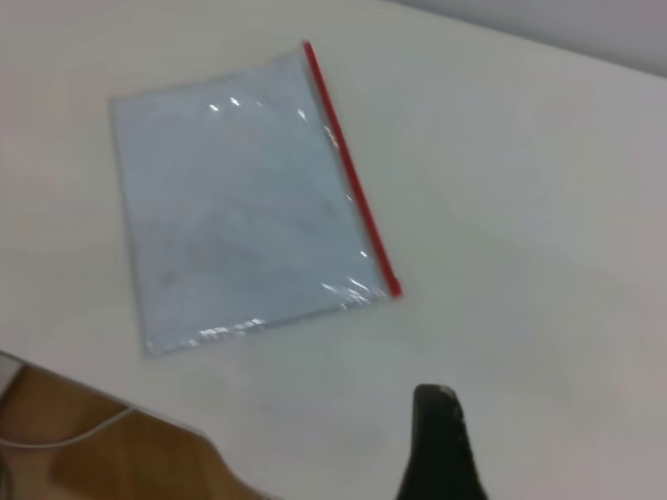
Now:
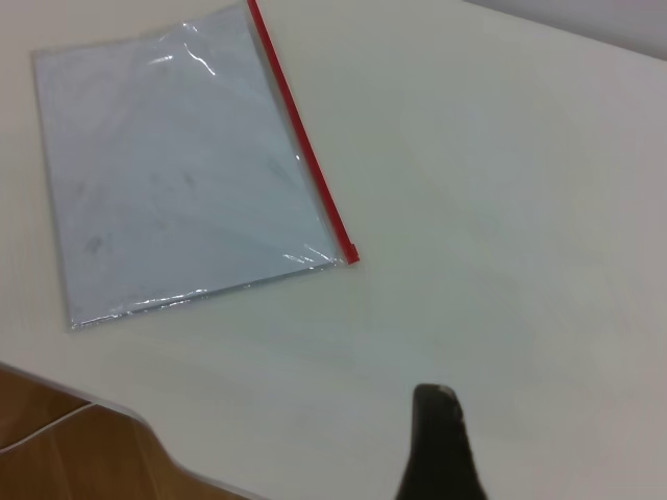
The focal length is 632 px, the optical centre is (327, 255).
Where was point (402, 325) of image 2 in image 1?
[442, 358]
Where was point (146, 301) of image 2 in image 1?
[211, 330]
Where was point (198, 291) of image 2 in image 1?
[256, 321]
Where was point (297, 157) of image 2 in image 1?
[347, 197]
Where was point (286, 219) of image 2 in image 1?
[336, 255]
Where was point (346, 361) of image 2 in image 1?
[389, 391]
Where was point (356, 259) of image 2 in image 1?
[399, 293]
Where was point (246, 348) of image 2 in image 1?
[299, 376]
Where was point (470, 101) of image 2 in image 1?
[512, 141]
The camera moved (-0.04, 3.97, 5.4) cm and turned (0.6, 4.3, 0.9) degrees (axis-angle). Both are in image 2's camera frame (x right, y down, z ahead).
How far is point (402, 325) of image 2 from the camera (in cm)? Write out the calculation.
Match in image 1: (442, 358)
Lens distortion: small
Corrected for the turn = (442, 358) rotated by (-0.6, -4.3, -0.9) degrees = (395, 362)
Parallax in y = 362 - 325 = 37 px
Pixels from centre = 362 - 255 = 107 px
Depth = (focal length * move down - pixels from centre * move ahead) / parallax = (632 * 3.97 - 107 * 5.4) / 37 = (2509.04 - 577.8) / 37 = 1931.24 / 37 = 52.2 cm
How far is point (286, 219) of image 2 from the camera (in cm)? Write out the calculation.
Match in image 1: (336, 255)
Lens distortion: small
Corrected for the turn = (336, 255) rotated by (-0.6, -4.3, -0.9) degrees = (289, 262)
Parallax in y = 262 - 219 = 43 px
Pixels from centre = 262 - 255 = 7 px
Depth = (focal length * move down - pixels from centre * move ahead) / parallax = (632 * 3.97 - 7 * 5.4) / 43 = (2509.04 - 37.8) / 43 = 2471.24 / 43 = 57.5 cm
